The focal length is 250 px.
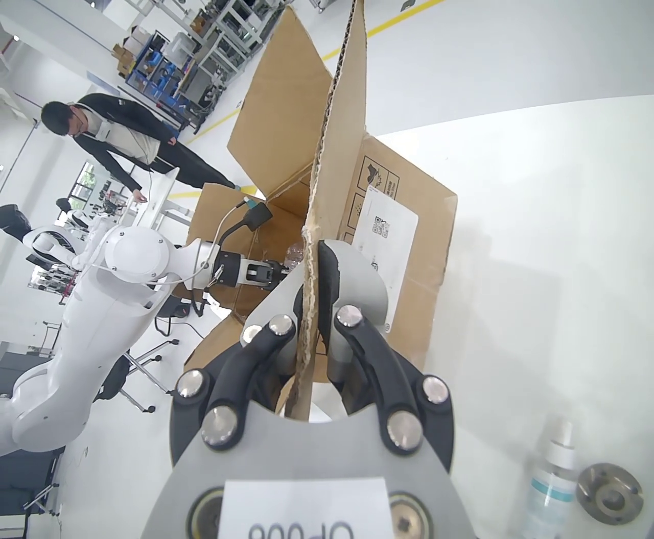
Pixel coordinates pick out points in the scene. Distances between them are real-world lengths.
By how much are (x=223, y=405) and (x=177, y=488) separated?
0.019 metres

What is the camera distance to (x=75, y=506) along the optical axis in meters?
2.555

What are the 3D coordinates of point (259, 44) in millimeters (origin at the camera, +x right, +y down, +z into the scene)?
(-972, -3670, 3929)

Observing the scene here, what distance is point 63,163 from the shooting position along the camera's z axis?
4.279m

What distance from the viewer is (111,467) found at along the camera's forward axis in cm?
225.5

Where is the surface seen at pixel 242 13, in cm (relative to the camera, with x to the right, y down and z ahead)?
(-120.2, -399.7, 365.8)

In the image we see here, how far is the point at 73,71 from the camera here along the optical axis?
4.054 meters

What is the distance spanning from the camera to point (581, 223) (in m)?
0.275

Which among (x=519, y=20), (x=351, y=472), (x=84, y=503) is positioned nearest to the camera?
(x=351, y=472)

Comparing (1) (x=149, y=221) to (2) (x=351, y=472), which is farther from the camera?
(1) (x=149, y=221)

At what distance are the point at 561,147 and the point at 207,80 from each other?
18.541 ft

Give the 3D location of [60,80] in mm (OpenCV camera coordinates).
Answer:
(-4823, -3400, 4061)

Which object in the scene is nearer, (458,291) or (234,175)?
(458,291)

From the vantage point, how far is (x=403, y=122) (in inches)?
53.96

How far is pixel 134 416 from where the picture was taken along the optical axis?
229.9 centimetres

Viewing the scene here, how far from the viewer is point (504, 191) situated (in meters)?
0.350

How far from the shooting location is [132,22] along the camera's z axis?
13.643 feet

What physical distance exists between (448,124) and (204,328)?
7.161ft

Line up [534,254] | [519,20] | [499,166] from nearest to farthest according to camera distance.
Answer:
[534,254] → [499,166] → [519,20]

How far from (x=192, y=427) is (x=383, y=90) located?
1.978 meters

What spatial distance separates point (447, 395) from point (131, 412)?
3.347 meters

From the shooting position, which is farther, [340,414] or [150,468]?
[150,468]

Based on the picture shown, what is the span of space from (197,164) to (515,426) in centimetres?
238.4
